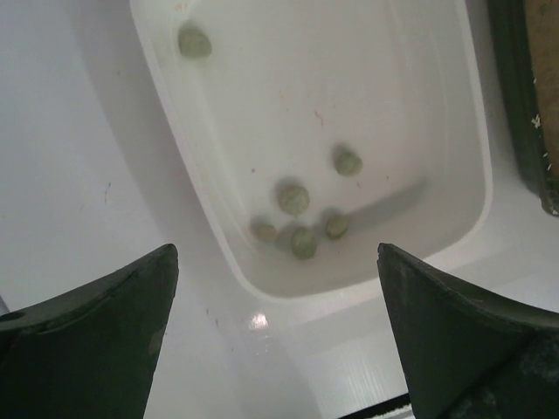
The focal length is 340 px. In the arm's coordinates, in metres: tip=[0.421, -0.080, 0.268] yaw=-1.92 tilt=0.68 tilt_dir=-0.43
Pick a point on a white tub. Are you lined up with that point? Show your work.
White tub: pixel (303, 78)
Where the gripper would land if lowered vertically: (266, 184)
Gap right in the image ≈ 0.042 m
Gap up in the image ≈ 0.116 m
Image right, in the arm's axes = (cos(yaw), sin(yaw)) = (cos(-1.92), sin(-1.92)) = (-0.342, -0.940)
Image up, in the arm's axes = (-sin(yaw), cos(yaw)) = (0.940, -0.342)
Move = gap right · image right + gap up · image up = 0.042 · (-0.342, -0.940) + 0.116 · (0.940, -0.342) = (0.095, -0.079) m
Goal = tip + move = (0.421, -0.080) + (0.095, -0.079) = (0.516, -0.159) m
Distance to move = √(0.095² + (-0.079)²) = 0.124 m
Lined up (within 0.02 m)? 0.124 ≥ 0.02, so no
